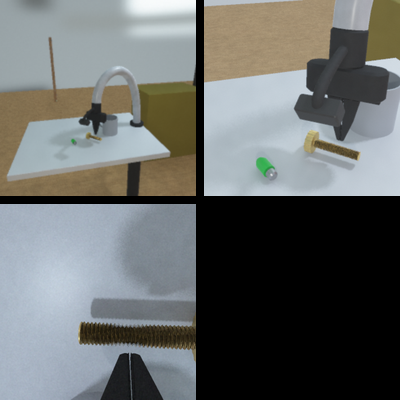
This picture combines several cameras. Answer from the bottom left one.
Query: Please compute the straight-line distance between the spot at (96, 261) and the spot at (76, 386). (in millimeters) Return JSON.
Result: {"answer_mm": 121}
Query: Please compute the straight-line distance between the spot at (32, 396) and the spot at (101, 357). (in millimeters) Return JSON.
Result: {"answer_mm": 88}
Query: Please compute the straight-line distance between the spot at (27, 232) and the spot at (110, 241). (in millimeters) Return JSON.
Result: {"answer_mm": 53}
Query: Tell me how far into the scene the spot at (32, 396) sits, measured from the camera. (in millimeters) Return JSON.
Result: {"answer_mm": 225}
